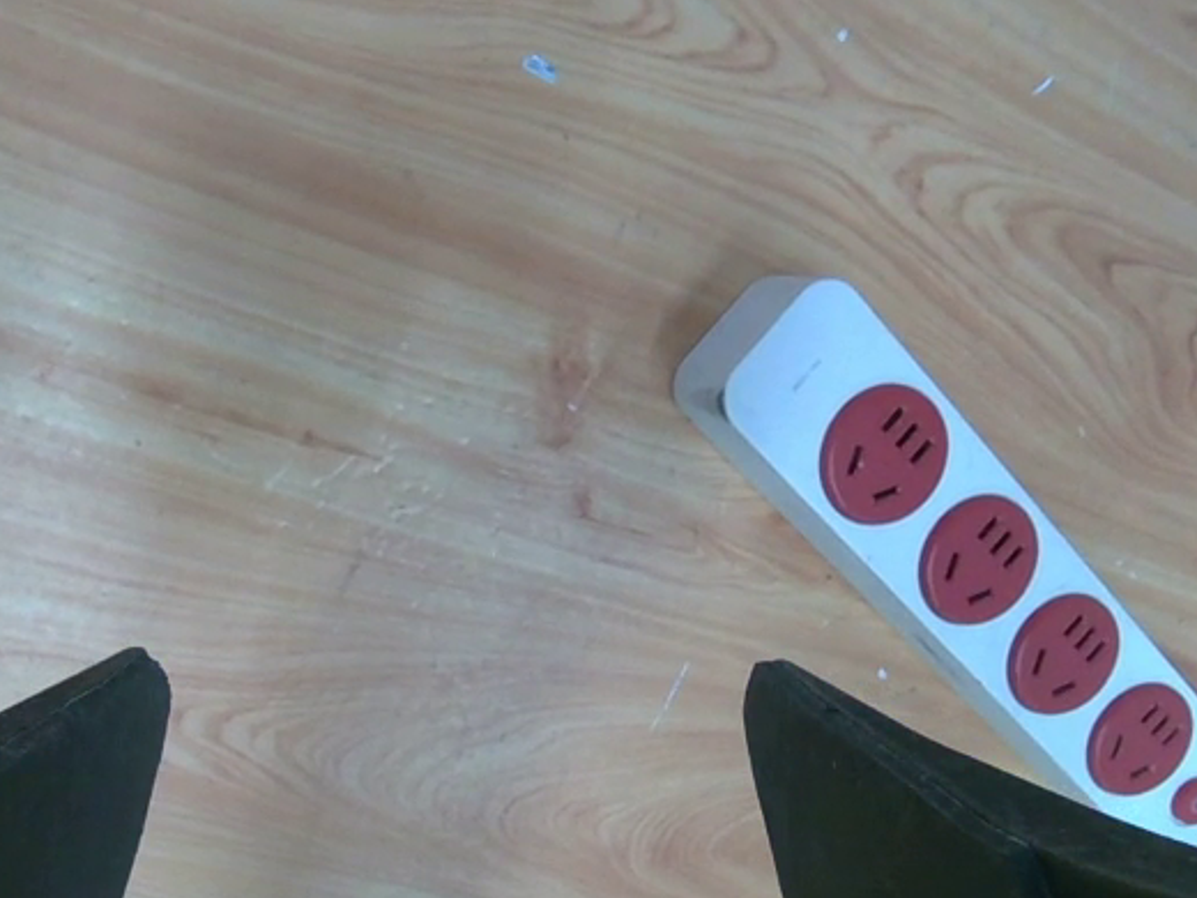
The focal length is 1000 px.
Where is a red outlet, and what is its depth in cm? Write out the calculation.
Pixel: (880, 459)
Opposite edges: (883, 385), (883, 521)
Apparent size = 521 - 385 = 136 px
Physical size: about 3.5 cm
Distance = focal length * physical size / apparent size = 1000 * 3.5 / 136 = 25.7 cm
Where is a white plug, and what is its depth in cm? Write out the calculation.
Pixel: (806, 394)
Opposite edges: (912, 640), (1049, 520)
Apparent size = sqrt((1049 - 912)^2 + (640 - 520)^2) = 182 px
Physical size: about 4.9 cm
Distance = focal length * physical size / apparent size = 1000 * 4.9 / 182 = 26.9 cm
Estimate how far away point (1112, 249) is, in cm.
29.0
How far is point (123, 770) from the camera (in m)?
0.131
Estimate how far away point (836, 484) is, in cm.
25.3
